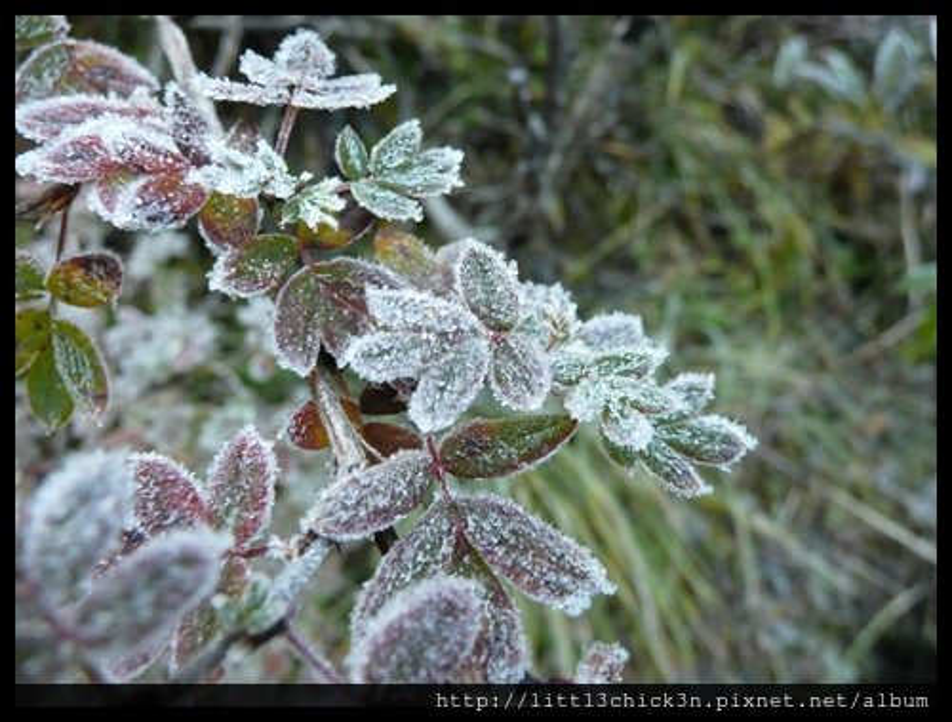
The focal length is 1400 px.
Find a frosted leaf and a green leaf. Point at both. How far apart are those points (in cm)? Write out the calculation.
Frosted leaf: at (534, 553), depth ≈ 21.5 cm
Green leaf: at (503, 444), depth ≈ 22.4 cm
Gap in the image plane ≈ 1.7 cm
Depth gap = 22.4 - 21.5 = 0.9 cm
Distance = sqrt(gap in the image plane^2 + depth gap^2) = sqrt(1.7^2 + 0.9^2) = 1.9 cm
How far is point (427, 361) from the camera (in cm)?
21.5
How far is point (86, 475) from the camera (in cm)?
17.2
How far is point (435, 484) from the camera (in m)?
0.223
